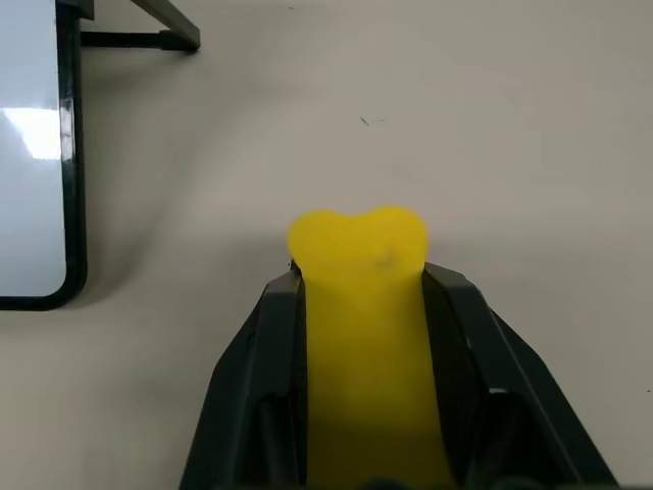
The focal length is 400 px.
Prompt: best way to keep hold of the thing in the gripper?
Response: Grip both long sides firmly.

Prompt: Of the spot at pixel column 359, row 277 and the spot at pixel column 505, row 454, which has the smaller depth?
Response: the spot at pixel column 505, row 454

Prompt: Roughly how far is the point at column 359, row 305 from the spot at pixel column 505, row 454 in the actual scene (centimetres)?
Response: 3.9cm

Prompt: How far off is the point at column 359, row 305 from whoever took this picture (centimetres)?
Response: 9.0cm

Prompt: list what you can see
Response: A yellow object with a lobed end, black gripper fingers, a white panel with a black frame, and a pale surface.

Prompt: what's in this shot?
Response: A black gripper is holding a yellow object with a two-lobed end over a pale surface, with part of a black-framed white panel at the upper left.

